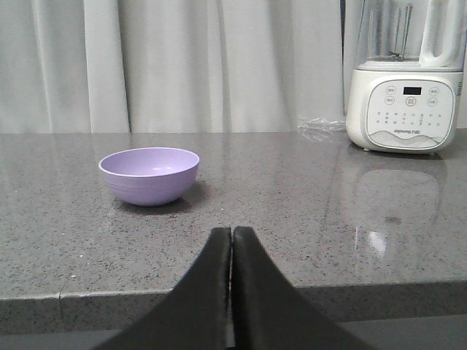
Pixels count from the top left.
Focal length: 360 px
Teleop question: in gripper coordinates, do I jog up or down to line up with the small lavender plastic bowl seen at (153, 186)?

down

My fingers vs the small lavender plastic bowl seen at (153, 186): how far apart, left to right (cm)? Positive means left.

9.5

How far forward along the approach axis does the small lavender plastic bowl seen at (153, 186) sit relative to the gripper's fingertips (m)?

0.304

